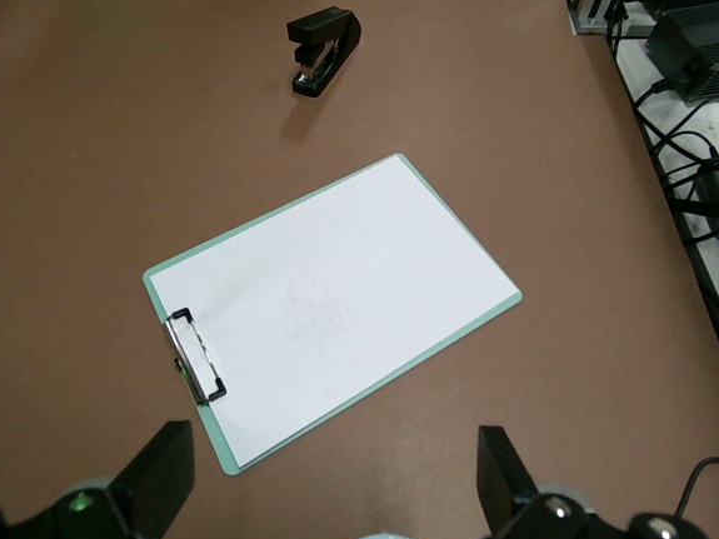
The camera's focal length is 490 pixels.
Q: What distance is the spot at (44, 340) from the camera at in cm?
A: 45.5 centimeters.
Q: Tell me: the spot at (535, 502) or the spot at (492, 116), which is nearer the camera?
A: The spot at (535, 502).
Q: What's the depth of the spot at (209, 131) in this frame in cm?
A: 58.5 centimeters.
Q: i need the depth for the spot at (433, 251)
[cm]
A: 49.1 centimeters.
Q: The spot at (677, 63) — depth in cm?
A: 59.5 centimeters.
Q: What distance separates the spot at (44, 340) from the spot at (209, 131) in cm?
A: 28.9 centimeters.
